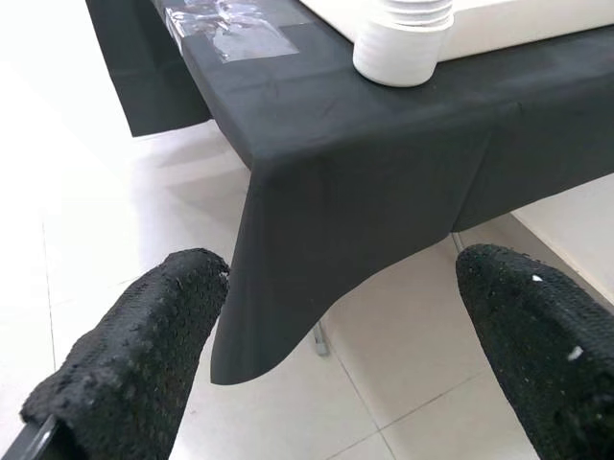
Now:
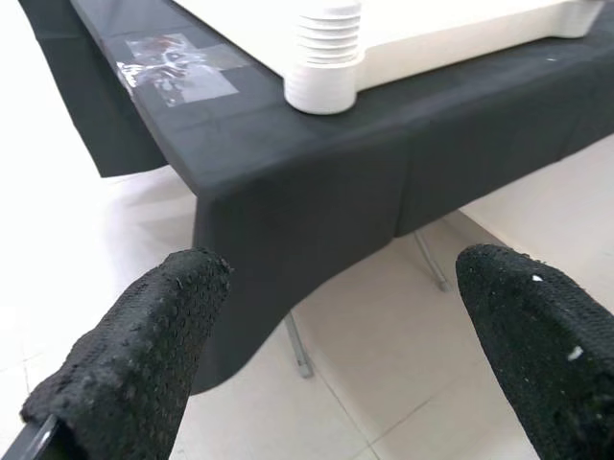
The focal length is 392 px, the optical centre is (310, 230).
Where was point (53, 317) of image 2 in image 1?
[77, 269]
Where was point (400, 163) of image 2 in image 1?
[474, 151]
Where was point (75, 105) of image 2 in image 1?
[111, 54]
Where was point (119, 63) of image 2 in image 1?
[168, 9]
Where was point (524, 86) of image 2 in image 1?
out of view
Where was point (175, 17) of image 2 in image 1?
out of view
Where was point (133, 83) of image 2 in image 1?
[182, 33]
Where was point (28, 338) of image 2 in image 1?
[53, 287]
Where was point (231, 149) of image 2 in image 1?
[291, 118]
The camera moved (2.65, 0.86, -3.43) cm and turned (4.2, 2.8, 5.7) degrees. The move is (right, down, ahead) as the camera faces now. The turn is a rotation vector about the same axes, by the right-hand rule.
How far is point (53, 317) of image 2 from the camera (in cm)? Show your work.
In image 1: (77, 269)
Lens distortion: small
With the camera's turn undone = (77, 269) rotated by (-4.2, -2.8, -5.7) degrees = (54, 325)
Disparity in y = 325 - 317 = 8 px, too small to triangulate
Depth ~ 95.9 cm
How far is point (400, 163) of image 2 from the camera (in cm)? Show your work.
In image 1: (474, 151)
Lens distortion: small
With the camera's turn undone = (474, 151) rotated by (-4.2, -2.8, -5.7) degrees = (443, 167)
Disparity in x = 443 - 400 = 43 px
Pixels from centre = 443 - 310 = 133 px
Depth = (focal length * move right - pixels from centre * move ahead) / disparity = (392 * 2.65 - 133 * (-3.43)) / 43 = (1038.8 - (-456.19)) / 43 = 1494.99 / 43 = 34.8 cm
